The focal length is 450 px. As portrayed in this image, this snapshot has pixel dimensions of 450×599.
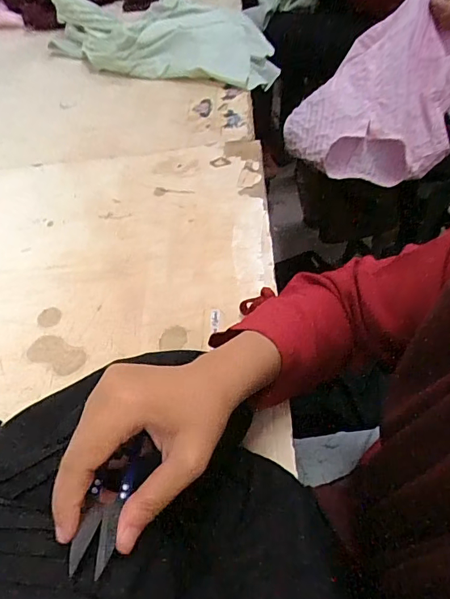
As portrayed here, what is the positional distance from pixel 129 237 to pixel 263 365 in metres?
0.36

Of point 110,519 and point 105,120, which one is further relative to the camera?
point 105,120

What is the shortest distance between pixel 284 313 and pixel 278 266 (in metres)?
0.98

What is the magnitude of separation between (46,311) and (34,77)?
693 mm

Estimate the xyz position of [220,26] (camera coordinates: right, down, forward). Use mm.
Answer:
(-7, -545, 947)

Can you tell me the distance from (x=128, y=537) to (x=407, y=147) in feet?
2.89

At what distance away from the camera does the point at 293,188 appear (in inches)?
64.47

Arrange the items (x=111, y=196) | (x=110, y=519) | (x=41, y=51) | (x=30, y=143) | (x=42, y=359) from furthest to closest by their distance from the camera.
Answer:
(x=41, y=51) → (x=30, y=143) → (x=111, y=196) → (x=42, y=359) → (x=110, y=519)

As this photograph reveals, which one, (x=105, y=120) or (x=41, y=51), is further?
(x=41, y=51)

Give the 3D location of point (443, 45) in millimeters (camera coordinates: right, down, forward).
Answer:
(402, -465, 842)

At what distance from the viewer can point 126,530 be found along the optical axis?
22.9 cm

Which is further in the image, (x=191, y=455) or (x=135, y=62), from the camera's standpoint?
(x=135, y=62)

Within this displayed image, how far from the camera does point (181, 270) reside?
55.7 centimetres

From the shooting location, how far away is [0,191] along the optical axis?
0.72m

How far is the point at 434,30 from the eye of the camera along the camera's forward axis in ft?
2.72

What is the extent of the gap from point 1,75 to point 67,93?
0.25m

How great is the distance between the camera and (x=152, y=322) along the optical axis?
50.7 centimetres

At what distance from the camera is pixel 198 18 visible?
3.137ft

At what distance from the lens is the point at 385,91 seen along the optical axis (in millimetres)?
847

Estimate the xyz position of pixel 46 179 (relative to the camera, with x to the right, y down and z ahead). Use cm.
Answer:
(-27.4, -18.2, 72.3)

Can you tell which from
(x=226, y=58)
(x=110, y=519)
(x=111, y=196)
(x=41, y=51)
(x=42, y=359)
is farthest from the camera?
(x=41, y=51)

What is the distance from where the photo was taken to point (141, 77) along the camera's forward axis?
0.93 meters

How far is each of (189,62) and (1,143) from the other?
0.38m
